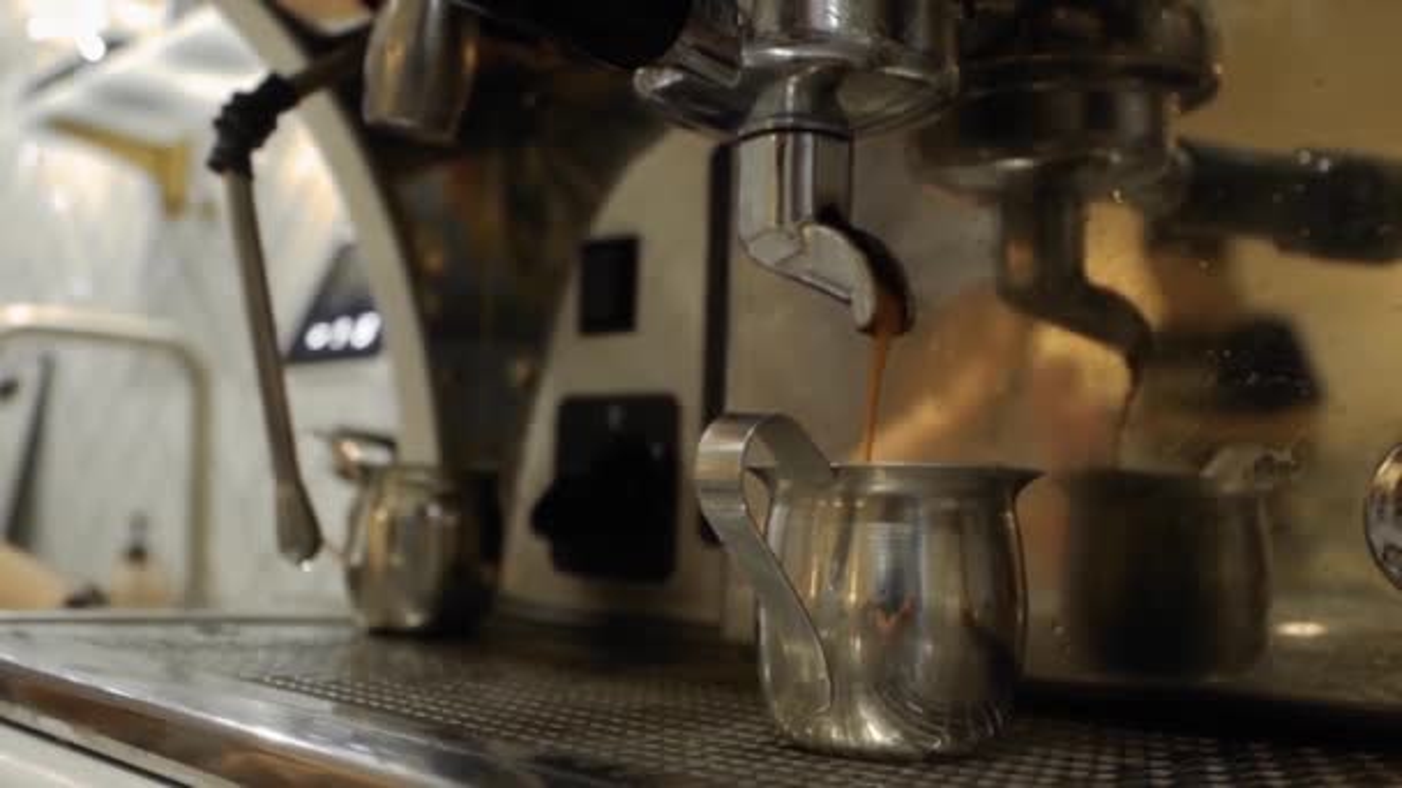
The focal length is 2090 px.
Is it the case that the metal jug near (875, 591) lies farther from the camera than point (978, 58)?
Nope.
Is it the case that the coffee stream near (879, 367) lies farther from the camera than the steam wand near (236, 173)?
Nope.
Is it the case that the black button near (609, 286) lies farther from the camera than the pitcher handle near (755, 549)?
Yep.
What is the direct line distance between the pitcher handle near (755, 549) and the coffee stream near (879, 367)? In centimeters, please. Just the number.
6.8
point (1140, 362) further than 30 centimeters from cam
Yep.
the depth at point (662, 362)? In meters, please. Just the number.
0.708
